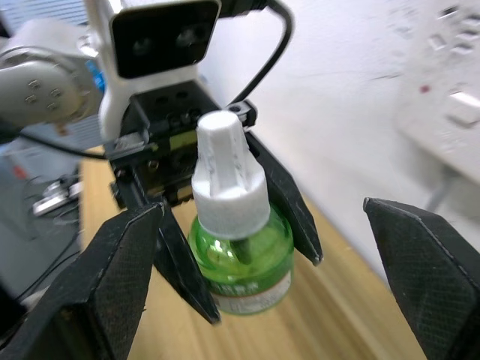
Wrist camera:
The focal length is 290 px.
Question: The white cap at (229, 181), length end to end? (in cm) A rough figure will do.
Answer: I'd guess 4 cm.

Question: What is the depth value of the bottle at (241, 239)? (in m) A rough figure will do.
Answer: It's roughly 0.10 m from the lens.

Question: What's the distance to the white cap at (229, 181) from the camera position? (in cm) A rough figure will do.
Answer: I'd estimate 10 cm.

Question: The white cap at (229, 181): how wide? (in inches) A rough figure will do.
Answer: Best guess: 1 in.

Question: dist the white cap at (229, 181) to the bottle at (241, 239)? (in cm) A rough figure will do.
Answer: That's roughly 2 cm.

